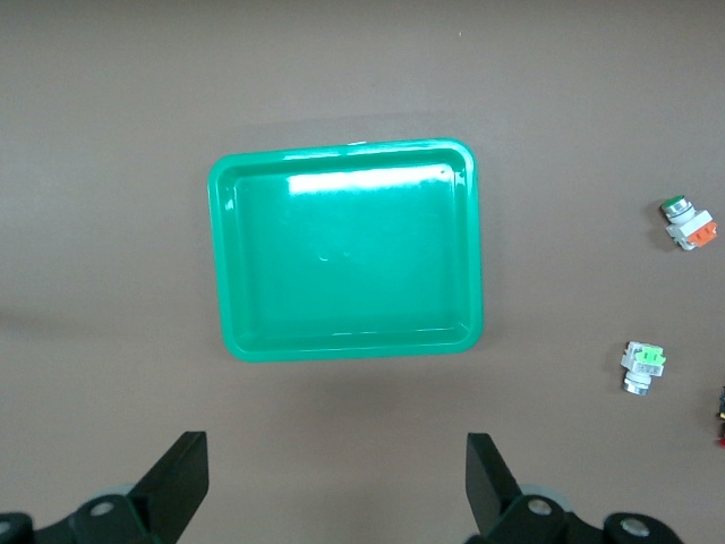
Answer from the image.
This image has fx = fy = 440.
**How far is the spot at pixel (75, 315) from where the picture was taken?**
I'd say 0.605 m.

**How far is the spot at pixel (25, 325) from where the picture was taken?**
I'd say 0.611 m.

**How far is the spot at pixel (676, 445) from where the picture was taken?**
I'd say 0.579 m.

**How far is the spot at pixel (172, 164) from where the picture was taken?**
I'd say 0.574 m.

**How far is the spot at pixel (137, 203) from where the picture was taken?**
I'd say 0.582 m.

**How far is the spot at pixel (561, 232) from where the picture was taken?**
I'd say 0.557 m.

